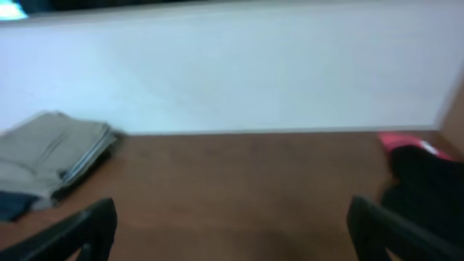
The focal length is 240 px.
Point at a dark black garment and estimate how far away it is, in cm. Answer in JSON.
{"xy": [15, 201], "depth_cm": 54.6}
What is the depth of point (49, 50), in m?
0.65
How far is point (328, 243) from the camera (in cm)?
44.2
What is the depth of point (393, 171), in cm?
56.9
